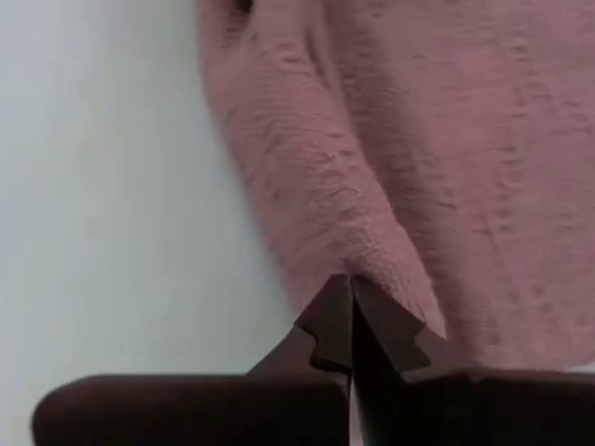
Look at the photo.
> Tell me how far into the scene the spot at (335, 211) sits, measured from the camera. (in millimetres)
107 mm.
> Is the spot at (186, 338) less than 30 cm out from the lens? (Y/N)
Y.
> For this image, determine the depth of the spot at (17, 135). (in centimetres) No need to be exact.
23 cm.
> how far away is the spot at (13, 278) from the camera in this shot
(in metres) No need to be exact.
0.21 m.
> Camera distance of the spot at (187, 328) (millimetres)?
196 mm.
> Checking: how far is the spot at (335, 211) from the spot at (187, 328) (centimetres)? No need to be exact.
12 cm.
